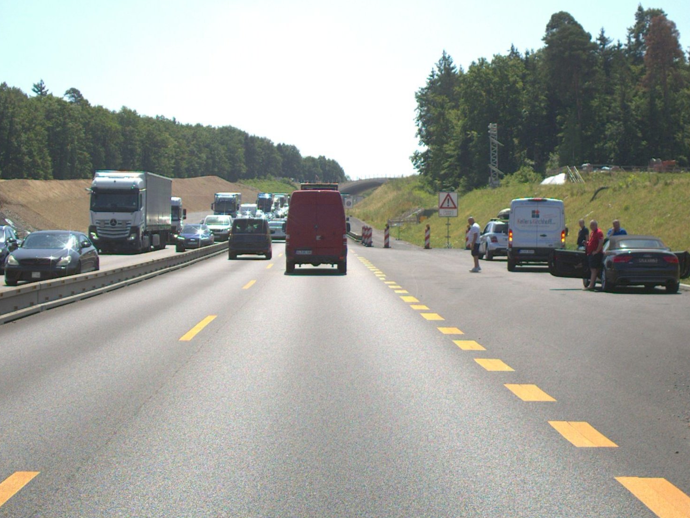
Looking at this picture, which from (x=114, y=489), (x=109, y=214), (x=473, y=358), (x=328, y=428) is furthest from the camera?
(x=109, y=214)

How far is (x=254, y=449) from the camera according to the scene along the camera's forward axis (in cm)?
1118

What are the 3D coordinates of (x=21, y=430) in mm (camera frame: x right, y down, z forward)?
(-2412, 1270, 12031)

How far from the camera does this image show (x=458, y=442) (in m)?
11.6

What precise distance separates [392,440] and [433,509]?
9.65 feet

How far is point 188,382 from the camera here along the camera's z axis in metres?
15.7

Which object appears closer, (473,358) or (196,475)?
(196,475)

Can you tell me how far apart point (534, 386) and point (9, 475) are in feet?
22.3

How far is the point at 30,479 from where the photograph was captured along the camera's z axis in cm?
976

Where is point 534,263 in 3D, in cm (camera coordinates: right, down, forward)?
(666, 16, 5687)

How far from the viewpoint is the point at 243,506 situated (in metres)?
8.81

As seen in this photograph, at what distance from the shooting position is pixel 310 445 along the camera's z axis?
1134cm

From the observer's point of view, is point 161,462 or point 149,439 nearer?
point 161,462

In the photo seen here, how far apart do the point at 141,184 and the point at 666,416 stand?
66172mm

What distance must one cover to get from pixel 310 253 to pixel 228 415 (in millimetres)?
36881

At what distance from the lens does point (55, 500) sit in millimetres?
9046

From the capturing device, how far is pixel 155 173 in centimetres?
7973

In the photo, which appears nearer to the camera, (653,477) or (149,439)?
(653,477)

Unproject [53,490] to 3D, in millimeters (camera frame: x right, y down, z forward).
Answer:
(-1677, 1328, 9306)

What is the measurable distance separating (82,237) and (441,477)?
1247 inches

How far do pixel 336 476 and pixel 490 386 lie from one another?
19.4 feet

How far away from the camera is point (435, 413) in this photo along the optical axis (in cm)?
1350

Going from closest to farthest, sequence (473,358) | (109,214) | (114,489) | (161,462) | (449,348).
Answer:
(114,489), (161,462), (473,358), (449,348), (109,214)
